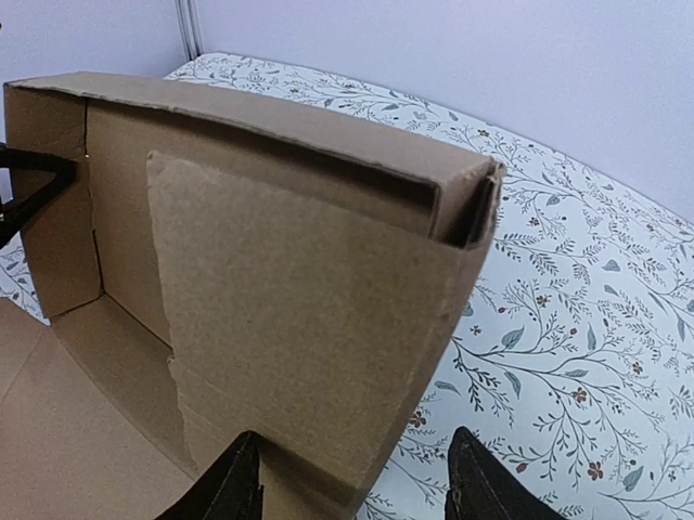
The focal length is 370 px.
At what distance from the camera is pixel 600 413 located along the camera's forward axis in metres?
0.28

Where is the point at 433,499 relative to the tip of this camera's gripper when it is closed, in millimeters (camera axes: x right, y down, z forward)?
(64, 135, 146)

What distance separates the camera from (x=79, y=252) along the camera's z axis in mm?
234

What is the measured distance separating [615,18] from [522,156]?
251 millimetres

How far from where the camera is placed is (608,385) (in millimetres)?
291

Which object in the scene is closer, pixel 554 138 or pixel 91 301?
pixel 91 301

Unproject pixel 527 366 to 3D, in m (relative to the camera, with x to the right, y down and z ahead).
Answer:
(0.166, 0.101, 0.306)

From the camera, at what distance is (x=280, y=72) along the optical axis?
0.62 m

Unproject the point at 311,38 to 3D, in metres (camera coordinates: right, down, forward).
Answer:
(-0.066, -0.393, 0.581)

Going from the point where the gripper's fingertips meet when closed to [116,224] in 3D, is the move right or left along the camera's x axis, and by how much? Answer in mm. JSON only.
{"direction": "left", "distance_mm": 159}

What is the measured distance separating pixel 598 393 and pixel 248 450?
13.68 inches

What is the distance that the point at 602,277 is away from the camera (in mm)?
368

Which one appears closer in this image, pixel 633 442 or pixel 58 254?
pixel 58 254

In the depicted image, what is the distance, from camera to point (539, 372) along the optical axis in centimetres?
30.3

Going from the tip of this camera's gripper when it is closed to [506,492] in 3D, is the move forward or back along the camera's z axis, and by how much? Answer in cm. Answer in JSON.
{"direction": "back", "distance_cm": 3.1}

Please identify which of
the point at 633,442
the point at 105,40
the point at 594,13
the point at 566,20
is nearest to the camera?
the point at 633,442

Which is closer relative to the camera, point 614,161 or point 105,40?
point 614,161

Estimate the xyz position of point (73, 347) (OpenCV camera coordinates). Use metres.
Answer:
(-0.220, 0.072, 0.234)

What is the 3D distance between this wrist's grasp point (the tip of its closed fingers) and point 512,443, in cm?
24.3

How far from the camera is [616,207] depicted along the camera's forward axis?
0.44 meters

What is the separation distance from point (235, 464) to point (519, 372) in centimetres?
29.9

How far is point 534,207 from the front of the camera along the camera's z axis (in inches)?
16.92

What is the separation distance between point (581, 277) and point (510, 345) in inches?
5.46

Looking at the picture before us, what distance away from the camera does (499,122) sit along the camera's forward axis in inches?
21.05

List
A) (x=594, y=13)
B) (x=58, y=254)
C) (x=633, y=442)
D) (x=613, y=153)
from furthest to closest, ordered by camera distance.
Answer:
(x=613, y=153), (x=594, y=13), (x=633, y=442), (x=58, y=254)

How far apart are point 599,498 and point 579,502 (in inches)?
0.89

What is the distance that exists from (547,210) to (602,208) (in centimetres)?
10.6
